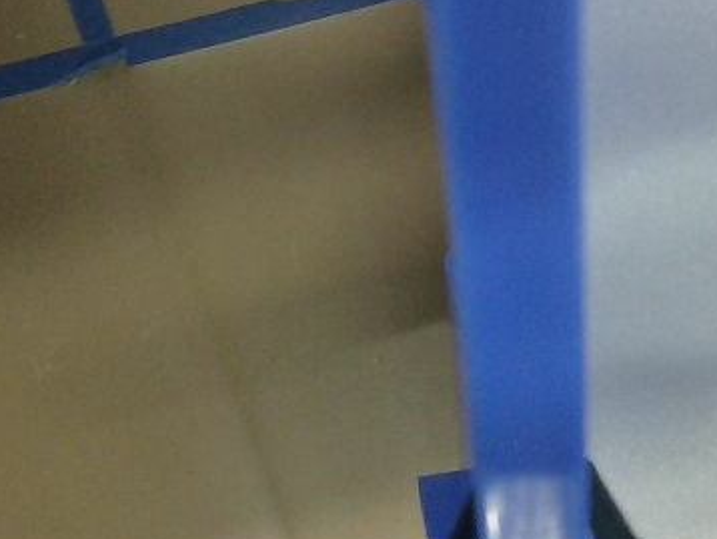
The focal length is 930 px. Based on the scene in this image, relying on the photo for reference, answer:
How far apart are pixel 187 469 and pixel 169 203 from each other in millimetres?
105

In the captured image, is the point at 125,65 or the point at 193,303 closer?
the point at 125,65

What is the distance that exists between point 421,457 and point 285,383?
63 millimetres

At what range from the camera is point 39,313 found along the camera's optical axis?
0.322m

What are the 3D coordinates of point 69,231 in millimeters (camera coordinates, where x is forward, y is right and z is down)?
(310, -93, -13)

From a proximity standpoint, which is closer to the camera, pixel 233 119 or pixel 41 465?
pixel 233 119

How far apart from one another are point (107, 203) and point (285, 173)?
0.058m

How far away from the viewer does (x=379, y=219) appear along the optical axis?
1.050 feet

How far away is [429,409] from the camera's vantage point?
13.98 inches

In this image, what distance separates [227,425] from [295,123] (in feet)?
0.383

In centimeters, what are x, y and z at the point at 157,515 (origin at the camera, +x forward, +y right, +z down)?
(36.1, -7.4, 9.2)

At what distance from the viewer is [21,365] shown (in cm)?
32.9

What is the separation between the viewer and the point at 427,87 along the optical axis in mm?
303

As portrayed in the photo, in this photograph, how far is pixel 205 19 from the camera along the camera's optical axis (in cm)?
28.6

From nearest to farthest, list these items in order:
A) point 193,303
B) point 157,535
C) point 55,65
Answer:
point 55,65, point 193,303, point 157,535

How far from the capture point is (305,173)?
31.1 cm

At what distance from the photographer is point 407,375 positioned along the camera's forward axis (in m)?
0.348

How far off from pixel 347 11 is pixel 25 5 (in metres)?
0.095

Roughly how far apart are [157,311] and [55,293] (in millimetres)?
33

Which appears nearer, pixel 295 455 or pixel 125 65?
pixel 125 65

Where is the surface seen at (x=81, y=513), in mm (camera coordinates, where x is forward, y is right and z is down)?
(356, -101, 89)

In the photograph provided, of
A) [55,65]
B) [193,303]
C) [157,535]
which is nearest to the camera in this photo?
[55,65]

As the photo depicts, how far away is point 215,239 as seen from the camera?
317 mm
